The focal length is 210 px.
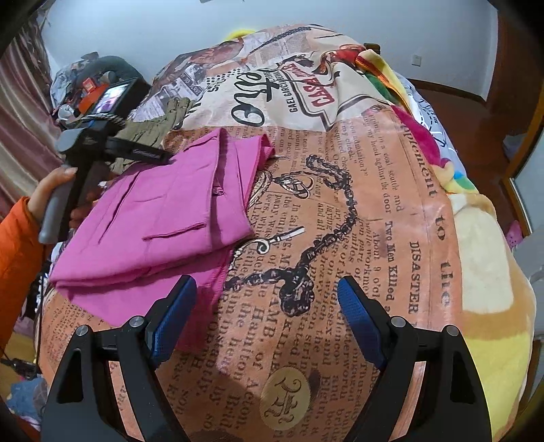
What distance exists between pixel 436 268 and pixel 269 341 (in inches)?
5.71

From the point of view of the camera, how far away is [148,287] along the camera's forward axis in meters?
0.132

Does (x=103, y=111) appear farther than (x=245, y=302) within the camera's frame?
Yes

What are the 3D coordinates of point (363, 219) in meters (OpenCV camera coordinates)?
(0.095, -0.006, 0.190)

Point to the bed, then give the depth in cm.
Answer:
[340,238], 16.5 cm

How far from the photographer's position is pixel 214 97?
329 mm

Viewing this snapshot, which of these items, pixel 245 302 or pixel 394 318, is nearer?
pixel 394 318

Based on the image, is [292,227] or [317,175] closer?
[292,227]

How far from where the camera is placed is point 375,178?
20.8 centimetres

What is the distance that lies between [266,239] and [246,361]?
9.0 centimetres

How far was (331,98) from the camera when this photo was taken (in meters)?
0.284

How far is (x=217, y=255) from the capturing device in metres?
0.148

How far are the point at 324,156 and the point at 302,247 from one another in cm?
16.6

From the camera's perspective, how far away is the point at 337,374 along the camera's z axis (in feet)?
0.350

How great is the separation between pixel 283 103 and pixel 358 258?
26.6cm

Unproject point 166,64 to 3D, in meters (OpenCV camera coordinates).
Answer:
(-0.749, -1.221, 1.094)

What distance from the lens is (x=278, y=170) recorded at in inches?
9.87

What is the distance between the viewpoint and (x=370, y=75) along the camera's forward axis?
30.3 centimetres

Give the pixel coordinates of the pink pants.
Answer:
[163,217]
